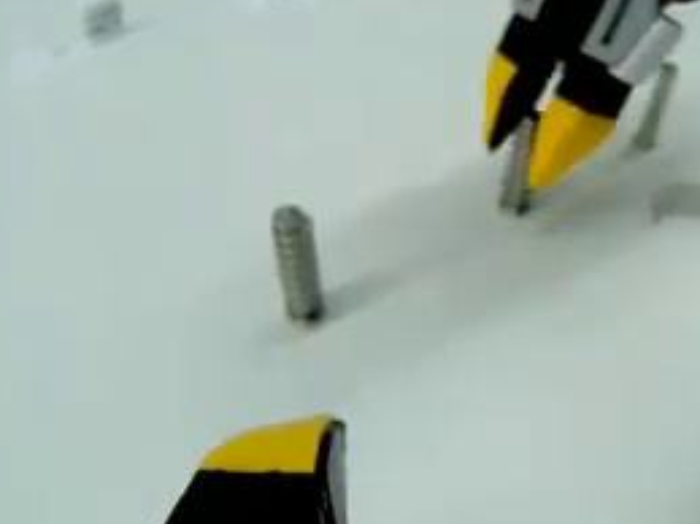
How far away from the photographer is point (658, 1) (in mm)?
178

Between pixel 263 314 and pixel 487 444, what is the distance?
108 mm

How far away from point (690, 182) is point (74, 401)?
1.141 ft

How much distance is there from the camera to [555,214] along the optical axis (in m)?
0.283

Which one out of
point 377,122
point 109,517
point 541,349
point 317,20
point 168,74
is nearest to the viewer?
point 109,517

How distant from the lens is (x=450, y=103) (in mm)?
353

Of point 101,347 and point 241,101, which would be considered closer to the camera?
point 101,347

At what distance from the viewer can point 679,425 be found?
0.649 feet

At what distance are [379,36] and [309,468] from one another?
38.8 cm

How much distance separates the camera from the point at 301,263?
220mm

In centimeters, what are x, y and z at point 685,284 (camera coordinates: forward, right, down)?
(24.5, 16.0, 1.6)

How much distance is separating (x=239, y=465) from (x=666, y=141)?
338 mm

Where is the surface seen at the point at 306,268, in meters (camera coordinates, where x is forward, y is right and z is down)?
(0.224, -0.017, 0.003)

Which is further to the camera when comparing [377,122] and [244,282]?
[377,122]

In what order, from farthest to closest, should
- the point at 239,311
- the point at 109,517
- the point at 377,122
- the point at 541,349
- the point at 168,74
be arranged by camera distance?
1. the point at 168,74
2. the point at 377,122
3. the point at 239,311
4. the point at 541,349
5. the point at 109,517

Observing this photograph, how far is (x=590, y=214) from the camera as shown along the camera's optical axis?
0.281 meters

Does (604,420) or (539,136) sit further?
(539,136)

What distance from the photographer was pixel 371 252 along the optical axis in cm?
27.2

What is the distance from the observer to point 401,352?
0.771ft

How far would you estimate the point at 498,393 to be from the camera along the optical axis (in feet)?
0.718

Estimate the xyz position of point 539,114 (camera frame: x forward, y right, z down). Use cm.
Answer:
(26.2, 9.1, -7.2)

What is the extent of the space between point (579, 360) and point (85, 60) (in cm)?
40.6

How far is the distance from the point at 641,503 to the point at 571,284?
110mm
